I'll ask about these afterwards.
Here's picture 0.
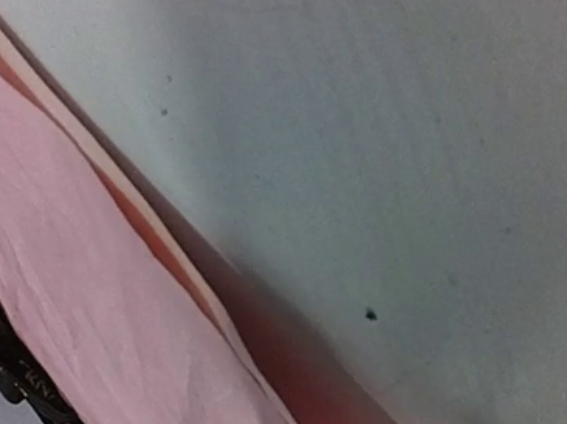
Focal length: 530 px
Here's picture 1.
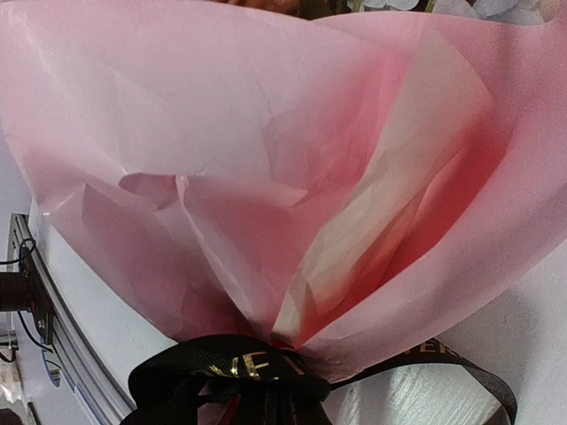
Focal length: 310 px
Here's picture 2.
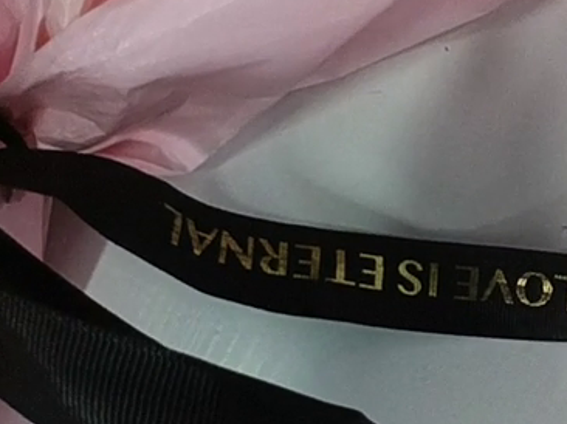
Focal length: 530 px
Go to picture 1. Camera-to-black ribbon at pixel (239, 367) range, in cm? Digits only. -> 7.4
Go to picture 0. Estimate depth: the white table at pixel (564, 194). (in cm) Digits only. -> 4.2
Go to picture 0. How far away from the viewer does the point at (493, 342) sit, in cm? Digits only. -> 5.7
